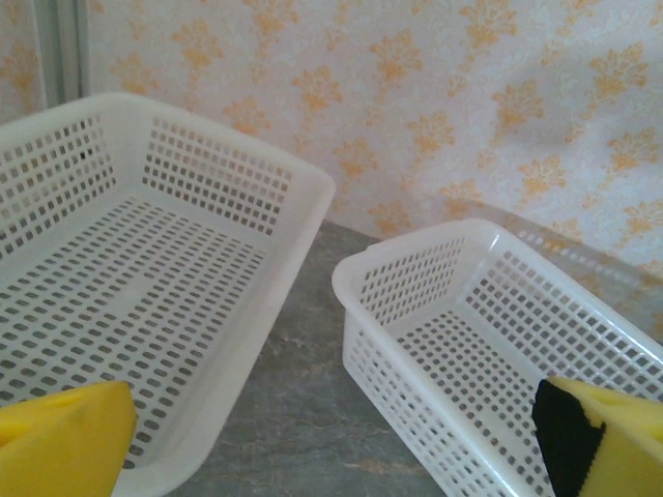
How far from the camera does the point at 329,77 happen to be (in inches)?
17.99

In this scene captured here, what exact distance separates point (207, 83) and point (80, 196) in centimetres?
19.4

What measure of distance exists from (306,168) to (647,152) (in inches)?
15.00

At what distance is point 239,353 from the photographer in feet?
0.778

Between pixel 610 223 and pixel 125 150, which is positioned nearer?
pixel 125 150

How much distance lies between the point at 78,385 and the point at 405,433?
0.250 meters

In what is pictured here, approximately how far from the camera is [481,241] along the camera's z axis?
455 mm

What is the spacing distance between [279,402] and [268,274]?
0.135 meters

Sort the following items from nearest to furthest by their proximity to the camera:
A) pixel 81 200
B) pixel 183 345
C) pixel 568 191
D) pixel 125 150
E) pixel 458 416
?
pixel 458 416 < pixel 183 345 < pixel 81 200 < pixel 125 150 < pixel 568 191

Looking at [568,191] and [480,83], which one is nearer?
[480,83]

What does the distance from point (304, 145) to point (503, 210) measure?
0.266 meters

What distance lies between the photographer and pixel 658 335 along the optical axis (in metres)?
0.590

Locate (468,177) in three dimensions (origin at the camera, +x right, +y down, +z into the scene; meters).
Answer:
(0.174, -0.088, 0.499)

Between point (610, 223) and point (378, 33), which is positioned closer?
point (378, 33)

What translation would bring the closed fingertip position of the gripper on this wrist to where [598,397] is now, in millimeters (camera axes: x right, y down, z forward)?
(52, -6, -15)

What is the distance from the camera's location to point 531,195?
0.498 m

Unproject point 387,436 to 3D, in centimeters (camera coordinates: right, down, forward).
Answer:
(5.1, 15.7, 34.0)

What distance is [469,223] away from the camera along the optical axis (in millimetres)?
456

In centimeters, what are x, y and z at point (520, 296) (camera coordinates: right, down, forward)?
(21.7, 5.3, 45.4)

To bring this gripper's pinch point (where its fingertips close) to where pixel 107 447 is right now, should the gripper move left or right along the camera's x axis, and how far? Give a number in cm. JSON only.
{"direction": "left", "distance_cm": 4.7}

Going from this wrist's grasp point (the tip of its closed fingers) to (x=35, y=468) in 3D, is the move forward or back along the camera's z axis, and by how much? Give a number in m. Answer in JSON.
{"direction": "back", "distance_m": 0.027}

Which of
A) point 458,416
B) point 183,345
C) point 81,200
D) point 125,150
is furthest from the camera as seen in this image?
point 125,150

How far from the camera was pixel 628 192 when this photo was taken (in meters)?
0.478

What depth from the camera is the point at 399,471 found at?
321 mm

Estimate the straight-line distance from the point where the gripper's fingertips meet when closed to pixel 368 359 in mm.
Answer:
239

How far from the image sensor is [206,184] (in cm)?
46.0

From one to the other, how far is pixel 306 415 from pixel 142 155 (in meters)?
0.332
